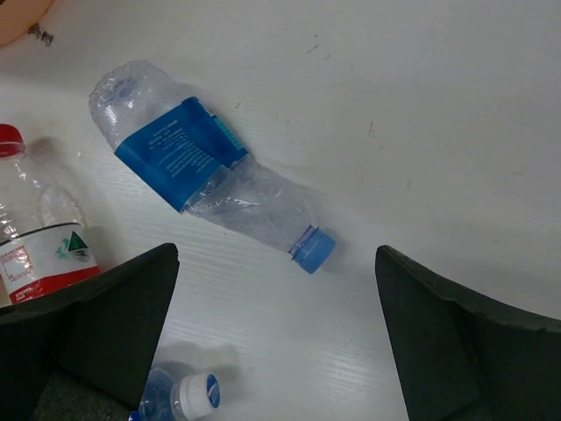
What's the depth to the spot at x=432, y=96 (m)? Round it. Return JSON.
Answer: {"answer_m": 0.28}
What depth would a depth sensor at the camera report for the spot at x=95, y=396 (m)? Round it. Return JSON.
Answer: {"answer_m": 0.09}
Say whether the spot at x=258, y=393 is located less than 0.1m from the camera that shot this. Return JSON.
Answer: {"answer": false}
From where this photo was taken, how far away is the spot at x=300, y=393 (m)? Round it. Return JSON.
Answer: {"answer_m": 0.29}
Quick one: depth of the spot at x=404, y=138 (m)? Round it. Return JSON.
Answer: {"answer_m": 0.28}
